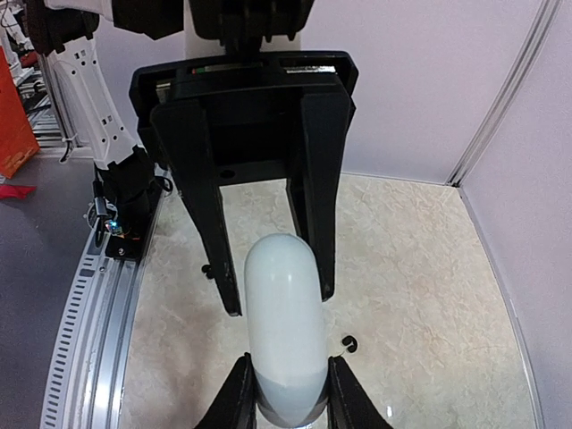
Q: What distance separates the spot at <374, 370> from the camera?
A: 0.409 meters
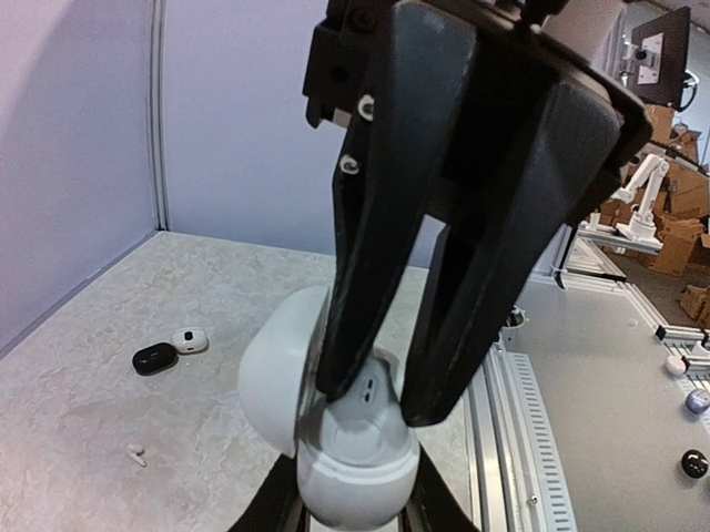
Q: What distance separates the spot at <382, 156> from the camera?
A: 0.061 meters
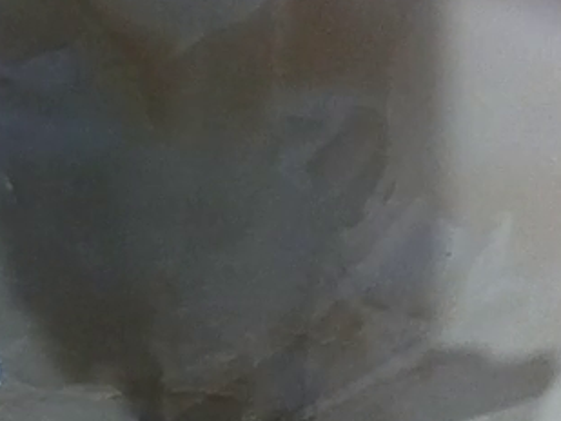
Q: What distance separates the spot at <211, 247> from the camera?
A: 0.072 meters
